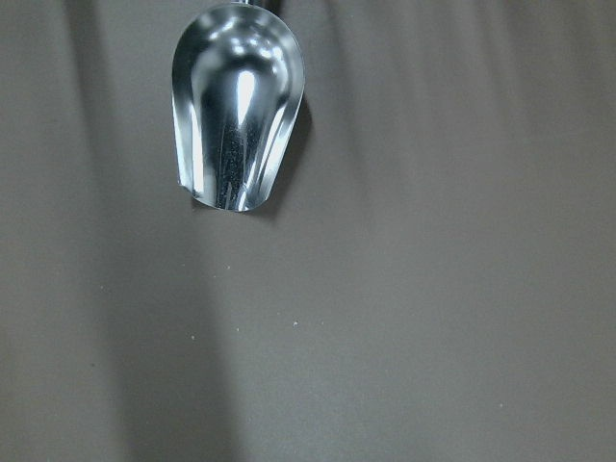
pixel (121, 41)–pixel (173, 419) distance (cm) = 30.3
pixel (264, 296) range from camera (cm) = 35.4
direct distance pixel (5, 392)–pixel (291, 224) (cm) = 25.9
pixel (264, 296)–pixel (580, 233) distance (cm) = 26.2
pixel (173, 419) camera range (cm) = 34.9
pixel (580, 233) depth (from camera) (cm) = 36.2
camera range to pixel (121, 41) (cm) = 35.6
